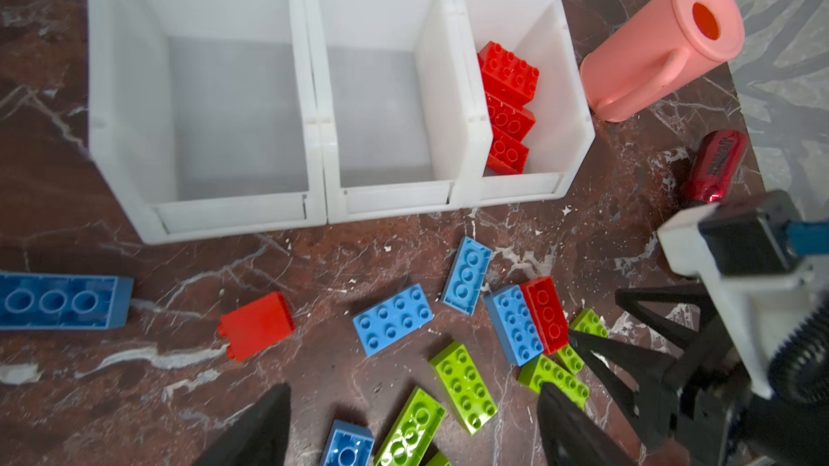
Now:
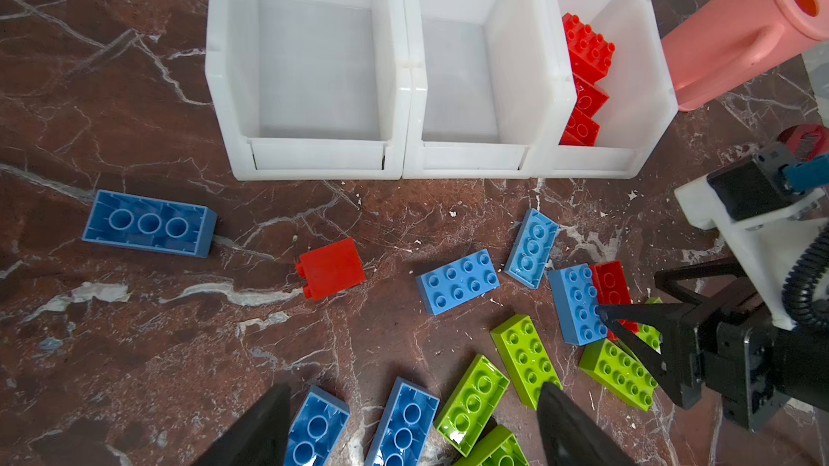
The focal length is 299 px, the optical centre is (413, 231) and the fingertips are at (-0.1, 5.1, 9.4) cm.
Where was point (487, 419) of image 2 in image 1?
[425, 450]
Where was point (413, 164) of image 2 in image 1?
[337, 210]
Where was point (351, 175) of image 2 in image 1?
[273, 227]
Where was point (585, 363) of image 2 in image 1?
[523, 379]
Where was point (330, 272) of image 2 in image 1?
[256, 329]
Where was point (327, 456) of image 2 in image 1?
out of view
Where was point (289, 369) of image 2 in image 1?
[222, 426]
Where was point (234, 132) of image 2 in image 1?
[135, 203]
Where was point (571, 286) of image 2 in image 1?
[505, 311]
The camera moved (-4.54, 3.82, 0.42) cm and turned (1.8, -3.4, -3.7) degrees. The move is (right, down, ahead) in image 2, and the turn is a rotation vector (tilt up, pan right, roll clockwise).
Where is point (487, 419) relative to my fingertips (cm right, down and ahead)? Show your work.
In image 1: (425, 450)
Lens distortion: small
Corrected for the turn = (425, 450) rotated by (-1.8, 3.4, 3.7) degrees = (428, 466)
Disparity in x = 428 − 487 = -59 px
Pixels from centre = 428 − 413 = 15 px
Depth = (focal length × move right − pixels from centre × move ahead) / disparity = (299 × (-4.54) − 15 × 0.42) / (-59) = (-1357.46 − 6.3) / (-59) = -1363.76 / (-59) = 23.1 cm
Right of the camera ≈ 5.8 cm
Down from the camera ≈ 13.6 cm
From the fingertips = (right, down, depth) − fingertips = (5.8, 13.6, 23.1) − (-0.1, 5.1, 9.4) = (5.9, 8.5, 13.7) cm
Between the fingers? no
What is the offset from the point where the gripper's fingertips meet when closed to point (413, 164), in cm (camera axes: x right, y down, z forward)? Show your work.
In image 1: (337, 210)
Lens distortion: small
Corrected for the turn = (337, 210) rotated by (-1.8, 3.4, 3.7) degrees = (357, 215)
Disparity in x = 357 − 413 = -56 px
Pixels from centre = 357 − 413 = -56 px
Depth = (focal length × move right − pixels from centre × move ahead) / disparity = (299 × (-4.54) − (-56) × 0.42) / (-56) = (-1357.46 − (-23.52)) / (-56) = -1333.94 / (-56) = 23.8 cm
Right of the camera ≈ 0.0 cm
Down from the camera ≈ -5.0 cm
From the fingertips = (right, down, depth) − fingertips = (0.0, -5.0, 23.8) − (-0.1, 5.1, 9.4) = (0.1, -10.1, 14.4) cm
Between the fingers? no
